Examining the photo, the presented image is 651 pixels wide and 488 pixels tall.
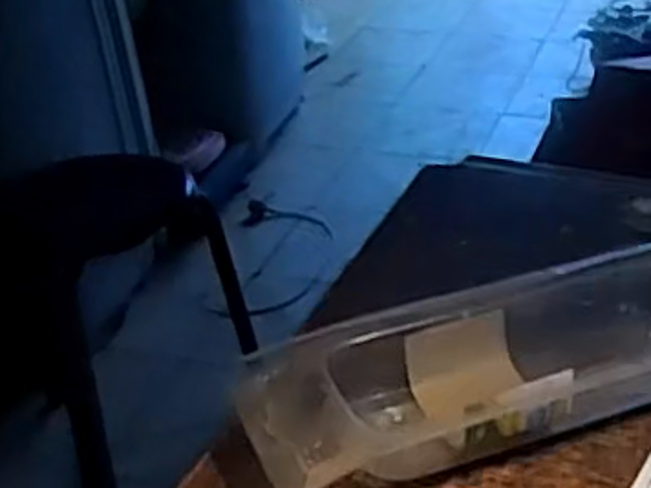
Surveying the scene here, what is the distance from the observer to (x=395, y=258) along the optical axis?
0.571 meters

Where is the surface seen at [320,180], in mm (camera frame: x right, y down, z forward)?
(-8, -155, 2580)

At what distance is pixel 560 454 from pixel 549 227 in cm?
19.7

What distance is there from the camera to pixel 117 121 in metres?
2.045

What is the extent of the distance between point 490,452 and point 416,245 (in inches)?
6.99

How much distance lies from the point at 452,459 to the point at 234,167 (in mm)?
2054

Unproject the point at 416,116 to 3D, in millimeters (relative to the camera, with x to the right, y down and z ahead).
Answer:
(255, -357, 2933)

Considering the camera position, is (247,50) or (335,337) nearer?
(335,337)

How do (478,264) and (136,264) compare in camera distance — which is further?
(136,264)

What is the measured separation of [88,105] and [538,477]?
5.443 ft

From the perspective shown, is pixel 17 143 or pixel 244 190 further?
pixel 244 190

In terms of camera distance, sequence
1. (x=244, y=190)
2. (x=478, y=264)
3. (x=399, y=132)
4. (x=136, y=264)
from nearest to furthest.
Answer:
(x=478, y=264), (x=136, y=264), (x=244, y=190), (x=399, y=132)

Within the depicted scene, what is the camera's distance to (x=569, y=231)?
0.597 m

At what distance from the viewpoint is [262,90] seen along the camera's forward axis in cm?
266.0

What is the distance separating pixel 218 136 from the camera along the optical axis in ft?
7.956

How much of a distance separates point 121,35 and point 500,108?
1.209 m

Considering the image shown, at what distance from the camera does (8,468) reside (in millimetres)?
1693

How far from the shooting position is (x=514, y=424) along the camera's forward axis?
0.421m

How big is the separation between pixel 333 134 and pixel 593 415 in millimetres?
2410

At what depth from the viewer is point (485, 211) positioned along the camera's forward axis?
614 millimetres

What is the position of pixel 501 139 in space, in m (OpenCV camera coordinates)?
(0.451, -0.267, 2.654)

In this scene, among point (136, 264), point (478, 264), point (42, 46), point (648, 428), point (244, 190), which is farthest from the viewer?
point (244, 190)

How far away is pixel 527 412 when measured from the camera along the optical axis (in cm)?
41.8
